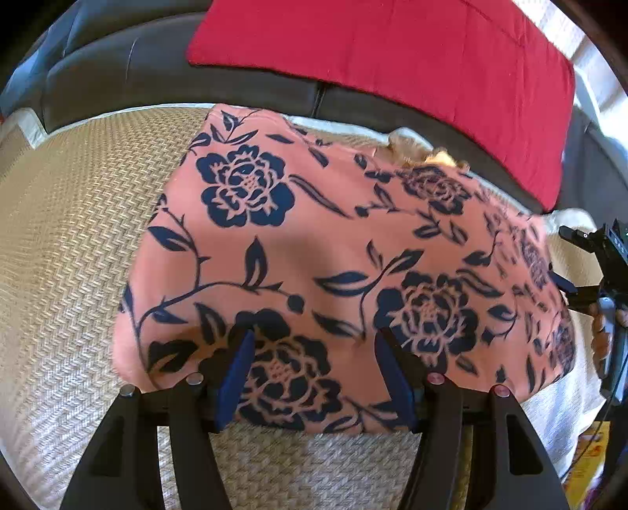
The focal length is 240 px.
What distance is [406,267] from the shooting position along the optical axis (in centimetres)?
13.1

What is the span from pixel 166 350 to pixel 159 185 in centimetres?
12.8

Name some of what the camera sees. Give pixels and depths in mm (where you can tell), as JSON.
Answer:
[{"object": "red blanket", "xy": [393, 51]}, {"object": "folded floral garment", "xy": [334, 255], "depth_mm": 122}, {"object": "woven straw mat", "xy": [79, 220]}, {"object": "dark sofa", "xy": [118, 67]}]

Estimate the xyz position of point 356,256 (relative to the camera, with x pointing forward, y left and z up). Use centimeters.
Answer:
(12.6, -2.4, 0.5)

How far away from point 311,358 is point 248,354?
1.14 inches

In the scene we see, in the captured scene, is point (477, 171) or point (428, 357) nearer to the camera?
point (428, 357)

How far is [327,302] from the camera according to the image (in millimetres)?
115

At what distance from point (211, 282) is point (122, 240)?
88 millimetres

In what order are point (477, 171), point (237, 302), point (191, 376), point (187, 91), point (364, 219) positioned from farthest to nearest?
point (477, 171) → point (187, 91) → point (364, 219) → point (237, 302) → point (191, 376)

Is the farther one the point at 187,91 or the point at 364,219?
the point at 187,91

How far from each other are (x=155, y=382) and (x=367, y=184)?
0.170 m

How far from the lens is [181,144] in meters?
0.175

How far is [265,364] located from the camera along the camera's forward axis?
100 millimetres

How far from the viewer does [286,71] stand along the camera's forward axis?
24.4 cm

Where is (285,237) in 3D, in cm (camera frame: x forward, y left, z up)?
(12.1, 1.4, 1.5)

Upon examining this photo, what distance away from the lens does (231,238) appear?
114mm

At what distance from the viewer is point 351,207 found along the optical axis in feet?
0.459

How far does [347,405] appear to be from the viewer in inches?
3.87
